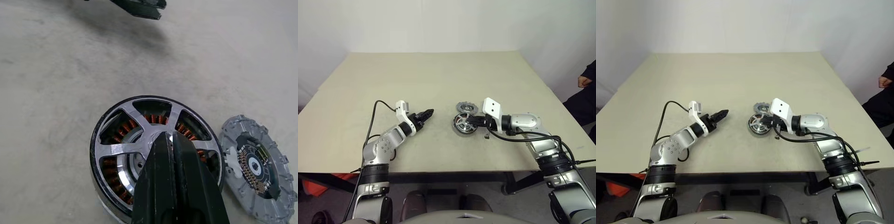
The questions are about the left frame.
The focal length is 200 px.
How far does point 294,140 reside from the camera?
0.738 ft

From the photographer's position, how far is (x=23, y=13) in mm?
206

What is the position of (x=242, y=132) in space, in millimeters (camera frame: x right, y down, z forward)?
(86, 19, 183)

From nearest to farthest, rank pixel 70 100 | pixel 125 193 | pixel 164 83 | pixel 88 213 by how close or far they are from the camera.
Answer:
pixel 125 193 < pixel 88 213 < pixel 70 100 < pixel 164 83

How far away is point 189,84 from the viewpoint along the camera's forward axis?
0.224 metres

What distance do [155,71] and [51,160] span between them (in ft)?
0.440

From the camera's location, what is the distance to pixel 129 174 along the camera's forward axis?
113 mm

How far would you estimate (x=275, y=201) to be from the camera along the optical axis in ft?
0.524

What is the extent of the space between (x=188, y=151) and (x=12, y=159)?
4.94 inches

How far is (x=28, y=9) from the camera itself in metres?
0.211

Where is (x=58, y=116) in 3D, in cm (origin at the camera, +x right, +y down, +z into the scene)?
(-7.3, 0.3, 16.1)

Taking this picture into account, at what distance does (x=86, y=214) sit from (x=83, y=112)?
78 mm

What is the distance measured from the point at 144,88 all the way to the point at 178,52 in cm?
7.8

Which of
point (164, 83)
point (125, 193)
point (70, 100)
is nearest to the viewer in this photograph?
point (125, 193)

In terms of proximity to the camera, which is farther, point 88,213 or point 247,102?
point 247,102

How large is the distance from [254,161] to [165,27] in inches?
7.70

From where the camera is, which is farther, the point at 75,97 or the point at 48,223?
the point at 75,97

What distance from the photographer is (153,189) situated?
65mm

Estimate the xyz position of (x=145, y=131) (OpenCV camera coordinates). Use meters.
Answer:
(-0.002, 0.012, 0.121)

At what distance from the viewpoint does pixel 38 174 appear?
0.136 m

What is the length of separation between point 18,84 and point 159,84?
12.9 cm

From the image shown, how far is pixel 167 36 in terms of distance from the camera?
0.257m

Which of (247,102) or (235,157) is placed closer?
(235,157)
